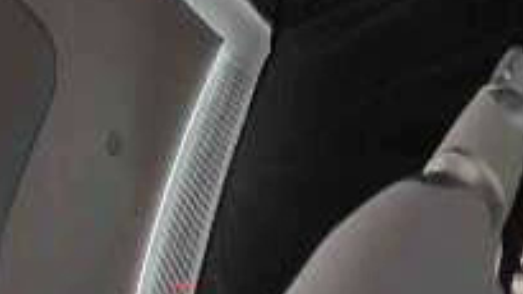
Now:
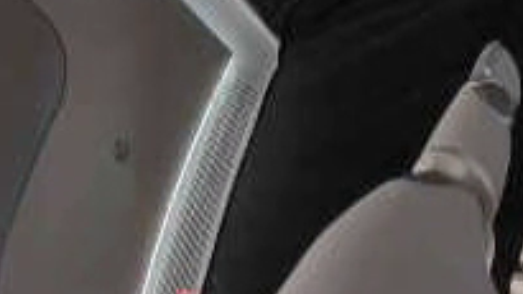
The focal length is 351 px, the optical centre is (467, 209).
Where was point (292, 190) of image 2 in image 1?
[286, 179]
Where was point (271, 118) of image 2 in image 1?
[264, 105]
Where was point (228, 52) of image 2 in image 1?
[219, 39]
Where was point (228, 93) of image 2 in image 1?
[220, 81]
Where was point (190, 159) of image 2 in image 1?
[183, 150]
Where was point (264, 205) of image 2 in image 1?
[258, 194]
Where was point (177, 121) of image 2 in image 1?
[169, 112]
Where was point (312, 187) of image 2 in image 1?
[306, 176]
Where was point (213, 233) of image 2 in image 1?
[208, 224]
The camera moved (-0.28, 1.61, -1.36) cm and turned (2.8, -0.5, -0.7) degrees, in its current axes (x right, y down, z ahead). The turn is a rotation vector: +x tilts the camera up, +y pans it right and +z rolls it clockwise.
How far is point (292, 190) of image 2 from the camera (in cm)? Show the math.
In image 1: (286, 179)
Lens distortion: too large to triangulate
Estimated depth ≈ 110.9 cm
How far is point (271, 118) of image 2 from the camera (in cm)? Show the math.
In image 1: (264, 105)
Lens distortion: too large to triangulate
Estimated depth ≈ 143.5 cm
